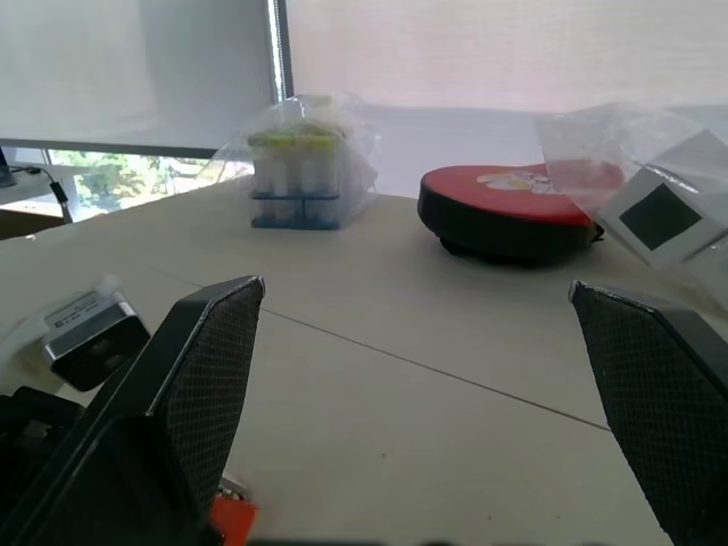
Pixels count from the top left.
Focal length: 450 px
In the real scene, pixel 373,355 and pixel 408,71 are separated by 654 mm, point to point.
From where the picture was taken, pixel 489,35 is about 740 mm away.
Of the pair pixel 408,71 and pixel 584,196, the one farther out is pixel 408,71.
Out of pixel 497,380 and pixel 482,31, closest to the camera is pixel 497,380.
